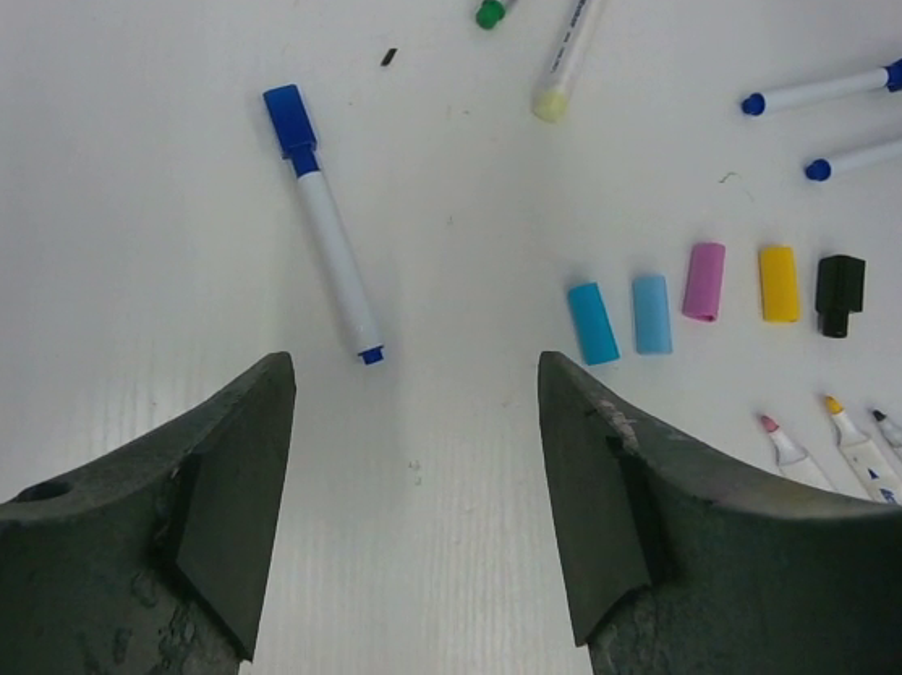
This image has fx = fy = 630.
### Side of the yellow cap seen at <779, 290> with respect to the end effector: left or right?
The answer is right.

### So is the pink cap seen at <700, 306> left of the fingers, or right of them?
Hmm, right.

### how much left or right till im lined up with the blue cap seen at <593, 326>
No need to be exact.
7cm right, roughly.

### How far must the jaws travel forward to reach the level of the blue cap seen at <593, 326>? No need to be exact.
6cm in the pointing direction.

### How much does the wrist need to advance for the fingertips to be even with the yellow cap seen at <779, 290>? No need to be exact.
Something like 8cm.

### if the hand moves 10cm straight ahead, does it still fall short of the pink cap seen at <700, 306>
no

